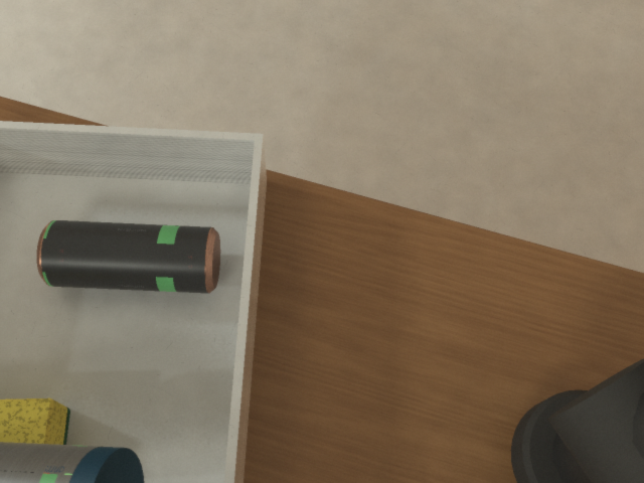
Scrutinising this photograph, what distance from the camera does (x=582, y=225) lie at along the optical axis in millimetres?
1272

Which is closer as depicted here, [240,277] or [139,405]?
[139,405]

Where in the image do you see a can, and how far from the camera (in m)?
[129, 257], 0.491 m

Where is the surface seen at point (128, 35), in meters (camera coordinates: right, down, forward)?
(-0.427, -0.453, 1.423)

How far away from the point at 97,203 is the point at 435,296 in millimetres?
303

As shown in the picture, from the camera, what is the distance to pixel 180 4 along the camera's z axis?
1.466 metres

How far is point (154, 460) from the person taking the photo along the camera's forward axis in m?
0.480

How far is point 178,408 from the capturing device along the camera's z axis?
0.496 m

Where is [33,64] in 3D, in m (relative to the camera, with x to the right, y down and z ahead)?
(-0.616, -0.378, 1.381)

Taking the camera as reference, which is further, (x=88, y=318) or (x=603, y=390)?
(x=88, y=318)

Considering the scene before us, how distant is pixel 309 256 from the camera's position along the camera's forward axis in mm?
556

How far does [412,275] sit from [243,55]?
99.6cm

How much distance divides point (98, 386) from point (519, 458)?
322 mm

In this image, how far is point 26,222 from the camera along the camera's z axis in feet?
1.821

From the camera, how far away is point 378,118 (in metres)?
1.359

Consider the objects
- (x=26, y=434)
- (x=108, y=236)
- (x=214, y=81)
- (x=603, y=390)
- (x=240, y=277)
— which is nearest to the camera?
(x=603, y=390)

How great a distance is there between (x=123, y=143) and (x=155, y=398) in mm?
205

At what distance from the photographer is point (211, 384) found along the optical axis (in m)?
0.504
